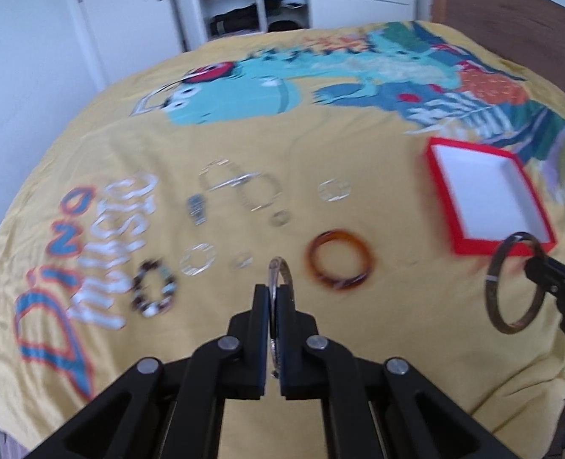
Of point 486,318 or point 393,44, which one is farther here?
point 393,44

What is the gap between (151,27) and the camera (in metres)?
1.323

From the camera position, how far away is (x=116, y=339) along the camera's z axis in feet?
0.778

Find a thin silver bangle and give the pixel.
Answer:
(282,267)

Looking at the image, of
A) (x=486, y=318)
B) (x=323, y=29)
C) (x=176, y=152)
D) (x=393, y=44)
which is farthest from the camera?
(x=323, y=29)

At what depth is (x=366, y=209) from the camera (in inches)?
13.26

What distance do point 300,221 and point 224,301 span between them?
13.9 cm

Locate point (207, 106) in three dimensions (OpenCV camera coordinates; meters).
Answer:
(-0.177, -0.291, 0.551)

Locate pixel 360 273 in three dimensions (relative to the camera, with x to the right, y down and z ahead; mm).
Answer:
(88, 50, 281)

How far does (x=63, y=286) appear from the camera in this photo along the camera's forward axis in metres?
0.273

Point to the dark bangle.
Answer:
(493, 299)

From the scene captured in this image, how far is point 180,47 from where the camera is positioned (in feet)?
4.933

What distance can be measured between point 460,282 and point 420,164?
0.210 meters

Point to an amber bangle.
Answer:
(313, 265)

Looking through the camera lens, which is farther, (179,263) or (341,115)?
(341,115)

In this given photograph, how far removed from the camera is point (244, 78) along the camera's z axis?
25.13 inches

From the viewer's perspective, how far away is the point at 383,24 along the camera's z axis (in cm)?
87.1

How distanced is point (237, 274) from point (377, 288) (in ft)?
0.516

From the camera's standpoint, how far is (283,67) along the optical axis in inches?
26.32

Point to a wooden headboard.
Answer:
[531, 23]

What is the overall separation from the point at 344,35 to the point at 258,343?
1.247m

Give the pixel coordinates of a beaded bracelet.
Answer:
[166,277]

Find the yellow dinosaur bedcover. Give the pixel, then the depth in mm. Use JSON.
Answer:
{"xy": [241, 440], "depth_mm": 179}
